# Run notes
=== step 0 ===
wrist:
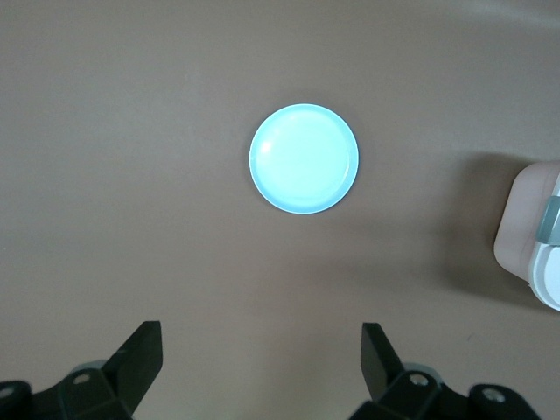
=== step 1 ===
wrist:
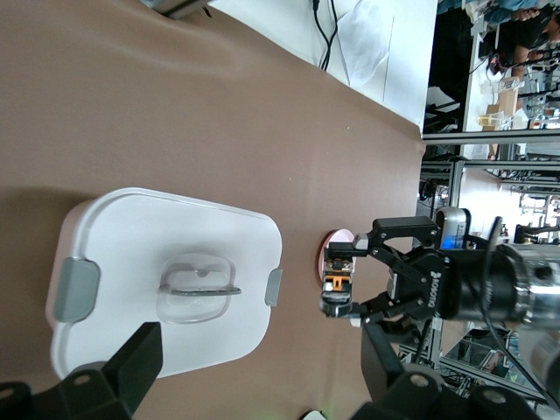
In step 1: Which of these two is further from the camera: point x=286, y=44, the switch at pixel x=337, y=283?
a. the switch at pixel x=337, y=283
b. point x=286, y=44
b
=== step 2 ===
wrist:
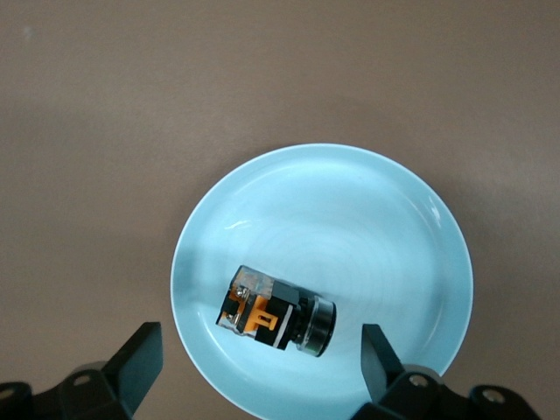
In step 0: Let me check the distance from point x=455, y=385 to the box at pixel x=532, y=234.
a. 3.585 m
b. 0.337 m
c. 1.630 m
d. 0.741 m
b
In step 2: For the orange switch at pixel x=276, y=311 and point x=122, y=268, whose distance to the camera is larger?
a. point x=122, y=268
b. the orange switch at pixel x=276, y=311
a
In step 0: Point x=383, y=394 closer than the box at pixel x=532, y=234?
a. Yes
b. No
a
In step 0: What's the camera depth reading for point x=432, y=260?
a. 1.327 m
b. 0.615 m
b
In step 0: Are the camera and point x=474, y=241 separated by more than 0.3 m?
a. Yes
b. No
a
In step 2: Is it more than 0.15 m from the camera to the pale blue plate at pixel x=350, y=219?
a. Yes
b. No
a
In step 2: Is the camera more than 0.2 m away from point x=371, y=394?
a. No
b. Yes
a
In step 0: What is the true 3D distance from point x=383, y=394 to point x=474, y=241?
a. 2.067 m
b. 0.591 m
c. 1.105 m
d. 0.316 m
b
